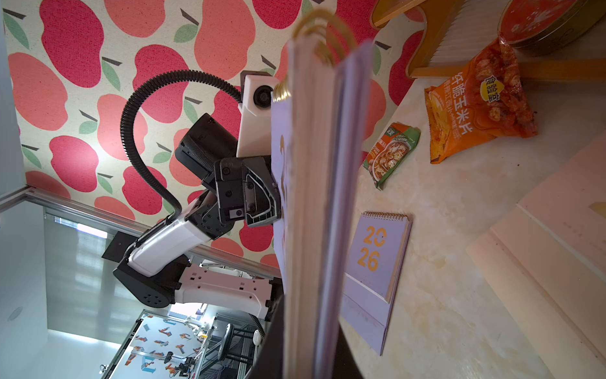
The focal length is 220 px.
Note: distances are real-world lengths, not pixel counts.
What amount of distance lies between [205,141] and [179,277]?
306 millimetres

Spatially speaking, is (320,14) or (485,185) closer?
(485,185)

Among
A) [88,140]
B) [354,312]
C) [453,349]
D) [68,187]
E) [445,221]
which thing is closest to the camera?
[453,349]

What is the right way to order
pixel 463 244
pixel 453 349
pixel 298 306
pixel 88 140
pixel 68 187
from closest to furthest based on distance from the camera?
pixel 298 306 → pixel 453 349 → pixel 463 244 → pixel 88 140 → pixel 68 187

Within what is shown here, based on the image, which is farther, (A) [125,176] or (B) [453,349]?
(A) [125,176]

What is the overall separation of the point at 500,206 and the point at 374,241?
8.60 inches

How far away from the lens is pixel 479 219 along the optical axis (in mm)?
279

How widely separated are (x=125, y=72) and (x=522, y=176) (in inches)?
32.81

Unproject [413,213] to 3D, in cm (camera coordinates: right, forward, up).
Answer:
(19.5, 38.6, -3.9)

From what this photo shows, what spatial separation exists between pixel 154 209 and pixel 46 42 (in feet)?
1.599

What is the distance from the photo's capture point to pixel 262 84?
0.578 feet

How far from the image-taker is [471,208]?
292 millimetres

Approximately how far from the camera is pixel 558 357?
0.612 ft

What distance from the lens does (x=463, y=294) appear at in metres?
0.268

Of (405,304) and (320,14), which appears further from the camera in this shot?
(320,14)

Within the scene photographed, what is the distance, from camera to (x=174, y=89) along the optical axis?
0.586m

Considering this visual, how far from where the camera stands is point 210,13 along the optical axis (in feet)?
1.682

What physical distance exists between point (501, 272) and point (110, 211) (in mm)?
1056

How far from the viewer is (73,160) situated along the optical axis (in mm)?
680

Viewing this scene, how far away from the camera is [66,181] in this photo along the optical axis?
28.18 inches

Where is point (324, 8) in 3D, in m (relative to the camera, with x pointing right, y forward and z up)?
(0.052, 0.519, 0.411)

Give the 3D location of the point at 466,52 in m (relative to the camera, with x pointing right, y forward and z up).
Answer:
(0.301, 0.394, 0.236)

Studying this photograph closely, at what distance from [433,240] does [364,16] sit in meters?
0.520
